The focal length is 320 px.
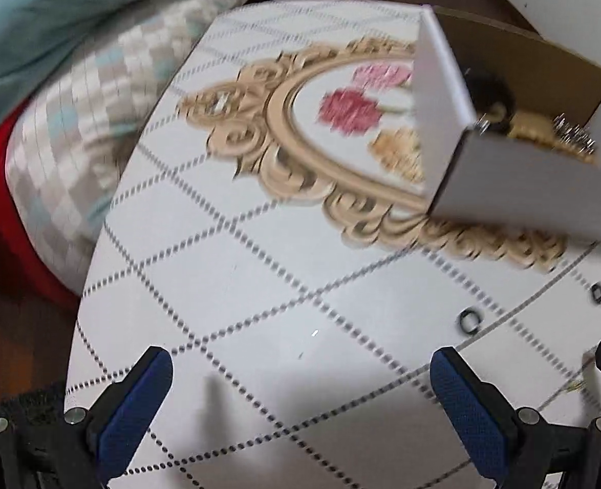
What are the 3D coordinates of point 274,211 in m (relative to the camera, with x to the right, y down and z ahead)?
(-0.015, -0.019, 0.178)

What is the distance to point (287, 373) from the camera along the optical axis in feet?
0.465

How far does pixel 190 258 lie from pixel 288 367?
8.2cm

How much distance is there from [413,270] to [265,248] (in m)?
0.080

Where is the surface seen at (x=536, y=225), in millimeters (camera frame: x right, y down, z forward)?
(141, -13, 149)

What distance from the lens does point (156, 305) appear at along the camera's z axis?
0.532ft

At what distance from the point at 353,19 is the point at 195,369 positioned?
0.341 meters

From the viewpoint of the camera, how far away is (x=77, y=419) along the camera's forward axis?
2.33 inches

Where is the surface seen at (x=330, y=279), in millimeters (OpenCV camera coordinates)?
(16, 18, 159)

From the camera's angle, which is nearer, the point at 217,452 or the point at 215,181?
the point at 217,452

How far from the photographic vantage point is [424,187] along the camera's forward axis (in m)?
0.174

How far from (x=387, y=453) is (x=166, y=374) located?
0.106 meters

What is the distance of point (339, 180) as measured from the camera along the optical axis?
182mm

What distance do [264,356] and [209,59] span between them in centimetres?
26.6

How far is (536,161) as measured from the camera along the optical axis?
0.104 metres

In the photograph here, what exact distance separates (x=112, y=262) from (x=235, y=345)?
3.96 inches

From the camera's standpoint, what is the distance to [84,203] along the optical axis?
0.212 metres

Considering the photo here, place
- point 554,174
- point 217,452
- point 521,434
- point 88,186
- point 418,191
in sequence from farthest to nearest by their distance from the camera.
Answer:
point 88,186 → point 418,191 → point 217,452 → point 554,174 → point 521,434

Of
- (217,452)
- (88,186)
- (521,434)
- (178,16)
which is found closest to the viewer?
(521,434)

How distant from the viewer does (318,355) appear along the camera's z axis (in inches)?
5.66

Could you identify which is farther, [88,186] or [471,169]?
[88,186]

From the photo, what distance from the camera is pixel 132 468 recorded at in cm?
12.4
